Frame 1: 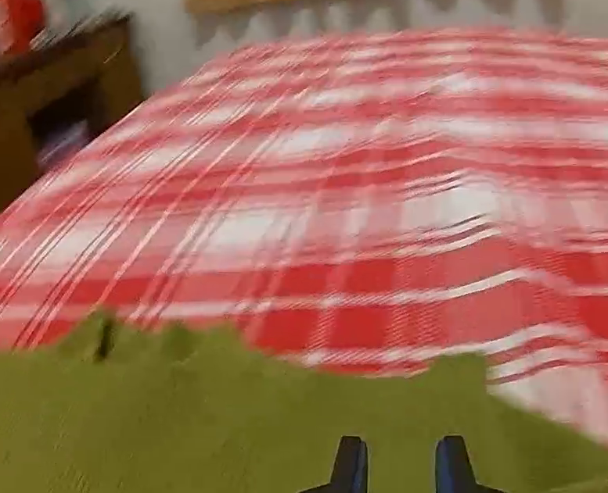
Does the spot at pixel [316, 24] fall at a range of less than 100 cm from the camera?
No
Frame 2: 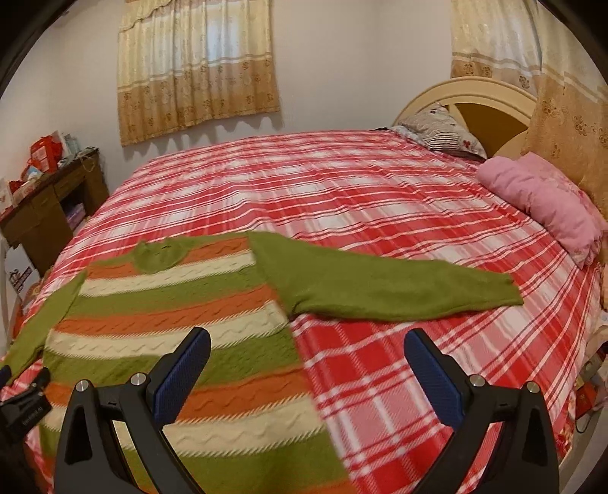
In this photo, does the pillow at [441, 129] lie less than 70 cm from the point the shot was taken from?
No
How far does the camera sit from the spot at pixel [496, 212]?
Approximately 47.8 cm.
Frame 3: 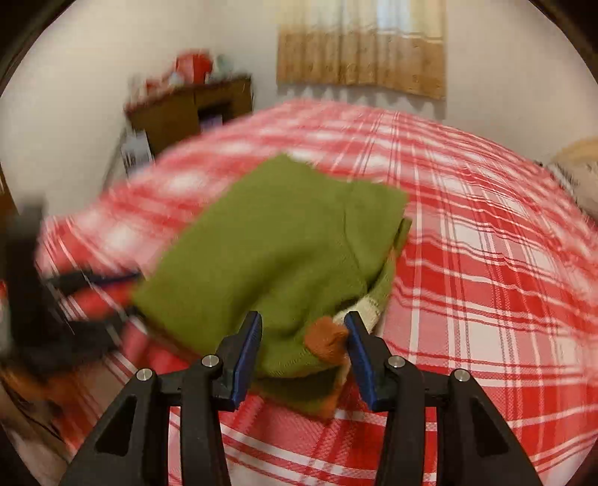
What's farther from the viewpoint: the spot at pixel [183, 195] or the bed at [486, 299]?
Looks like the spot at pixel [183, 195].
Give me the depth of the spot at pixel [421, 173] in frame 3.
It's 38.2 cm away.
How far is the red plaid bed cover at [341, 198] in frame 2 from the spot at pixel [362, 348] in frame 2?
35.7 cm or so.
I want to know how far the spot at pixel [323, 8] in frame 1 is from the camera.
The camera is 185.4 cm from the spot at pixel [323, 8] in frame 1.
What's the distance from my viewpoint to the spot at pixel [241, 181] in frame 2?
Roughly 60.2 cm from the viewpoint.
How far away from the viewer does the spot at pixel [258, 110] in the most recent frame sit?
About 203.0 cm from the camera.
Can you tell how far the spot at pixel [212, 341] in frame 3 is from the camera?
Somewhere near 14.0 cm.
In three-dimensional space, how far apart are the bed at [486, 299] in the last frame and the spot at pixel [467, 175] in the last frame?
Best guess: 37.1 cm.
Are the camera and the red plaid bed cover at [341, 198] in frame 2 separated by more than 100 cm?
No
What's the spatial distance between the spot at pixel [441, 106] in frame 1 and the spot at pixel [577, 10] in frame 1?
My estimate is 162.8 cm.
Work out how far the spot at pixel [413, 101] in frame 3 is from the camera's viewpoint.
It's about 147.1 cm away.
